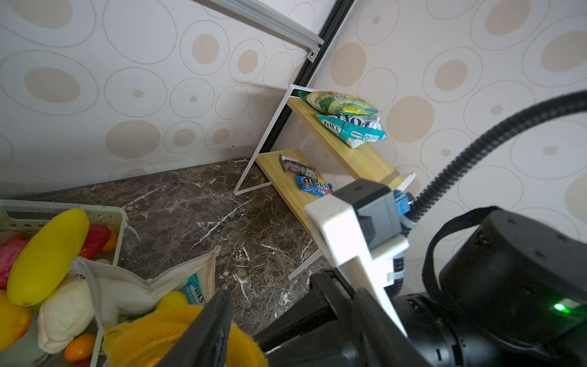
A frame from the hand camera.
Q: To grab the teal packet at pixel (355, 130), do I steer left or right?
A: right
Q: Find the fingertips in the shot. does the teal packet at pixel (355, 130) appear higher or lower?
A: higher
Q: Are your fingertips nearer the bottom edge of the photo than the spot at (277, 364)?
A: no
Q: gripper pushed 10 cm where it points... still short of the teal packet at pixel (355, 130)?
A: yes
